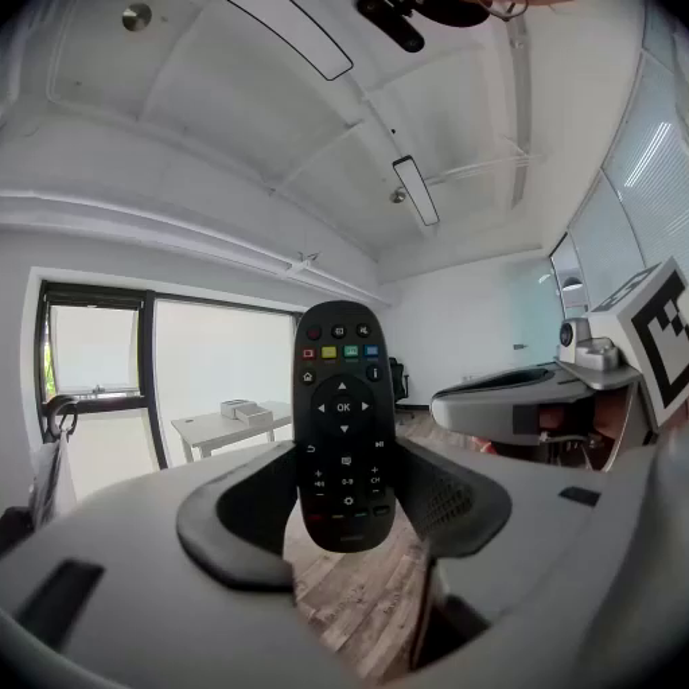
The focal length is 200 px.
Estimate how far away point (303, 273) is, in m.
1.965
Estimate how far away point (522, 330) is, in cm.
249.8
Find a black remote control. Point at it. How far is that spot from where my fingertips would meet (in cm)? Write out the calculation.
Where the fingertips would meet: at (355, 436), depth ~ 11.0 cm
Black remote control: at (342, 374), depth ~ 9.4 cm
Ahead = object depth - fingertip depth = 9.4 - 11.0 = -1.6 cm
Right of the fingertips ~ -0.8 cm
Down from the fingertips ~ -3.9 cm
Distance = sqrt(ahead**2 + right**2 + down**2) = sqrt((-1.6)**2 + (-0.8)**2 + (-3.9)**2) = 4.3 cm
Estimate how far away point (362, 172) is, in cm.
204.3
